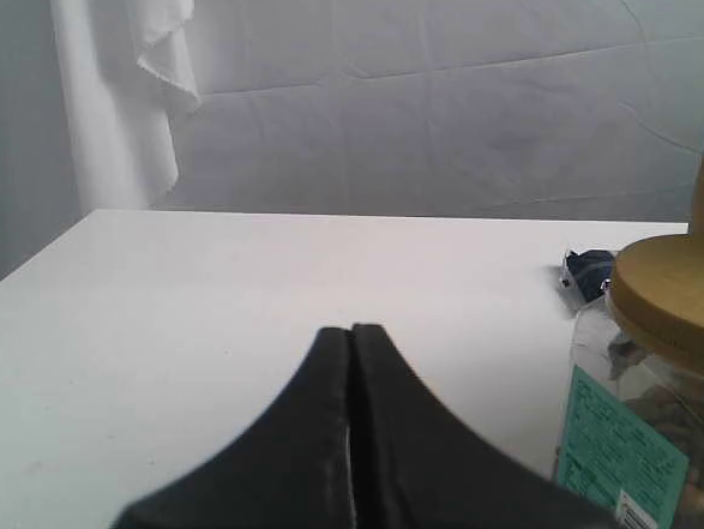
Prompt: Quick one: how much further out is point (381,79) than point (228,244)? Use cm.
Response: 24.0

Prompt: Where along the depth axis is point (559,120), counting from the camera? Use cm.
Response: 91.1

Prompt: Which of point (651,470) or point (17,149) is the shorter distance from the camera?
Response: point (651,470)

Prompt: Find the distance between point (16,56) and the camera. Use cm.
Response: 82.1

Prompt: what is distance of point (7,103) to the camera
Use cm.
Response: 84.8

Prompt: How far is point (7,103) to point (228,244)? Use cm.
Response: 47.3

